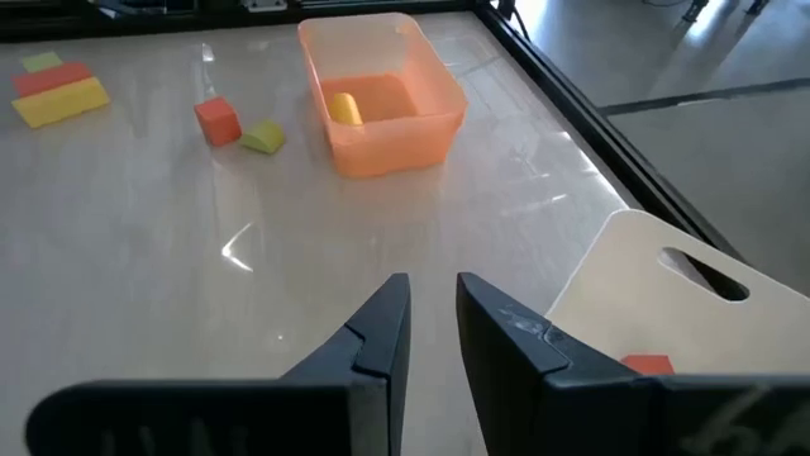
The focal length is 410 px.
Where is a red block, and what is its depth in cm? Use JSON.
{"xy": [218, 119], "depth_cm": 37.8}
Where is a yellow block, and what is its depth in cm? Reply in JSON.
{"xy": [63, 101], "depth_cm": 39.1}
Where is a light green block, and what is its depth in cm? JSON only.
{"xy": [43, 61], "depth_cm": 40.9}
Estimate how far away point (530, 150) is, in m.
0.428
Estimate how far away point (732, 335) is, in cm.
26.7
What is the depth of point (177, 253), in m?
0.320
